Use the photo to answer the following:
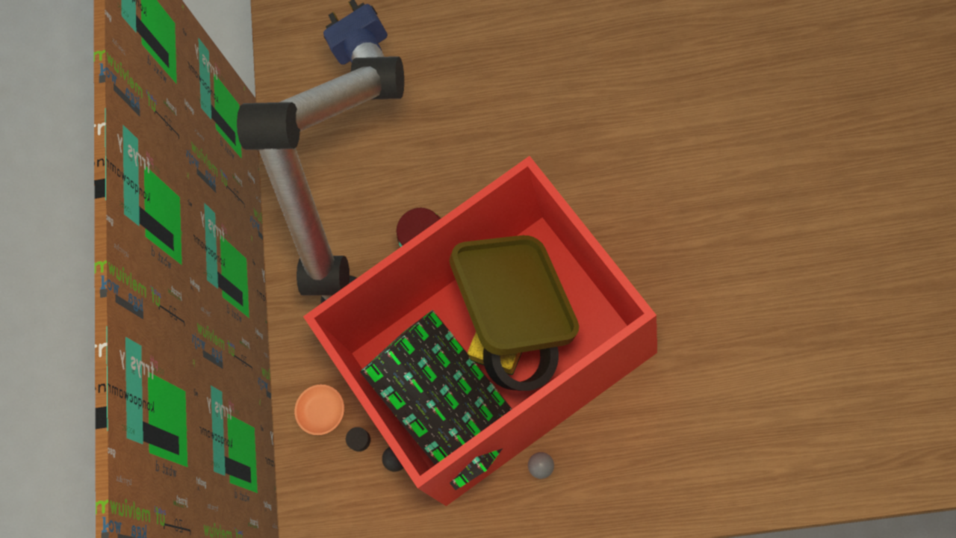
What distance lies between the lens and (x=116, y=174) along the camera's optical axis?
194.2 centimetres

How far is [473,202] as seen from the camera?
169.9cm

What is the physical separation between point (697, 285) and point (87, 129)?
1891 millimetres

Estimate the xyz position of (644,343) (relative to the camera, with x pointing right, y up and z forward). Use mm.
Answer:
(241, -108, 1706)

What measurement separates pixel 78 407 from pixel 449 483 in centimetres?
149.7

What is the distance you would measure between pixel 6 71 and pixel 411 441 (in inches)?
77.16

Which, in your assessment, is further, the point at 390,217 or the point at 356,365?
the point at 390,217

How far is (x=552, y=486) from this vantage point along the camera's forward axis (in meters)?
1.779

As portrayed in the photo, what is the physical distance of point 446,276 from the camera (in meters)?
1.862

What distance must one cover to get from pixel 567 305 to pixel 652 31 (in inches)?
21.82

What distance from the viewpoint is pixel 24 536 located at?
9.113ft

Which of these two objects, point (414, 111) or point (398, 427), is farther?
point (414, 111)

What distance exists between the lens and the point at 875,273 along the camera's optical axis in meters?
1.803

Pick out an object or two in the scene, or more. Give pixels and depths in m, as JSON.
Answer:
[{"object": "tray", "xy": [513, 294], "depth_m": 1.709}, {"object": "bowl", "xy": [319, 409], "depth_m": 1.866}]

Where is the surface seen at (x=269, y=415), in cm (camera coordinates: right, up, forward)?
(-45.5, -31.9, 257.0)

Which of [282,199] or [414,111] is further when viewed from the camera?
[414,111]

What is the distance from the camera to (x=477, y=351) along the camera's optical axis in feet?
5.693

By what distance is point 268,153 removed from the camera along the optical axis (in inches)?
60.47
